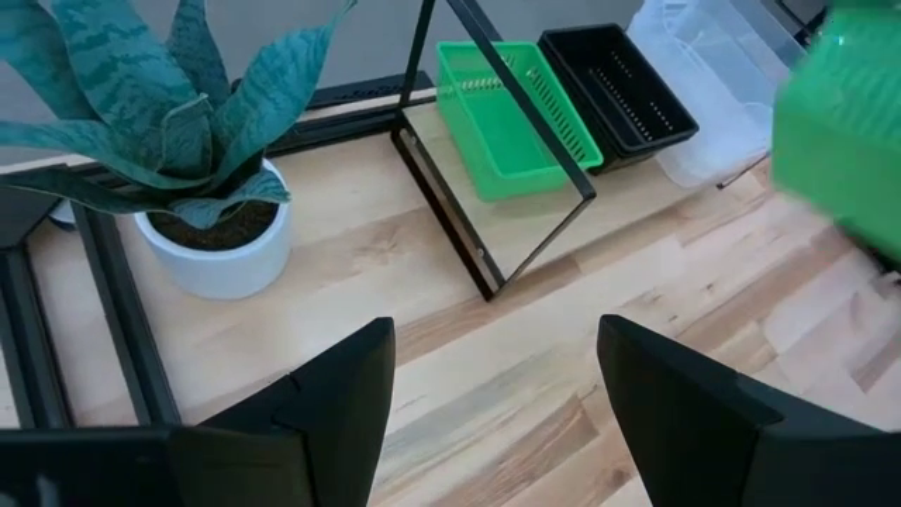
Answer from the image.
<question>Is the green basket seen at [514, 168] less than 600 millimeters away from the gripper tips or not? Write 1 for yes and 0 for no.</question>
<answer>1</answer>
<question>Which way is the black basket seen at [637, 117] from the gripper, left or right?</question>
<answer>right</answer>
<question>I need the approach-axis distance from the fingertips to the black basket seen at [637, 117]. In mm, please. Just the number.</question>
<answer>409</answer>
